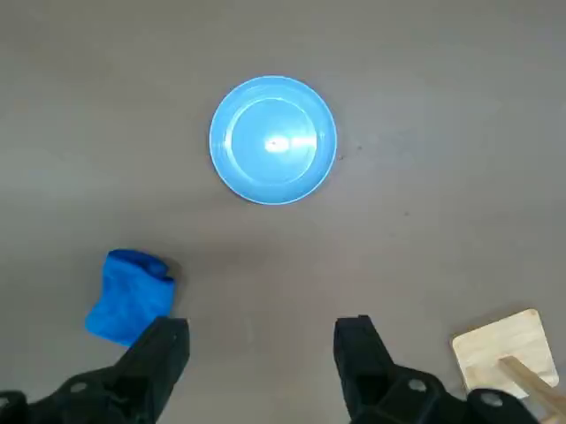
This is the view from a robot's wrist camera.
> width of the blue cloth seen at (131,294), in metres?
Approximately 0.115 metres.
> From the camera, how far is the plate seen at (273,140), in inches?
It's 21.6 inches away.
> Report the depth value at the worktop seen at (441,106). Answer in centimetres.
That's 55.0 centimetres.
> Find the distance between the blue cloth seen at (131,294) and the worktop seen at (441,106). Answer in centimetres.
They're about 58.6 centimetres apart.
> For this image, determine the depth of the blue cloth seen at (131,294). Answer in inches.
The blue cloth seen at (131,294) sits about 21.6 inches away.
